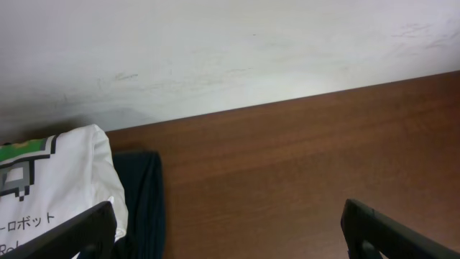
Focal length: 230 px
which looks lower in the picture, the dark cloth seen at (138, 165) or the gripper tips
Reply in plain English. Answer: In the picture, the gripper tips appear lower than the dark cloth seen at (138, 165).
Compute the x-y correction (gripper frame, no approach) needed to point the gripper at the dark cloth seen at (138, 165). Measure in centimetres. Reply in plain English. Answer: Move 17.5 centimetres left and 18.1 centimetres down.
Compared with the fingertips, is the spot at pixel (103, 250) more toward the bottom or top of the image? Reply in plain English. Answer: The spot at pixel (103, 250) is nearer the bottom of the image than the fingertips.
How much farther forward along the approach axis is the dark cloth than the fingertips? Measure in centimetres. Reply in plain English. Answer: Approx. 29.4 centimetres.
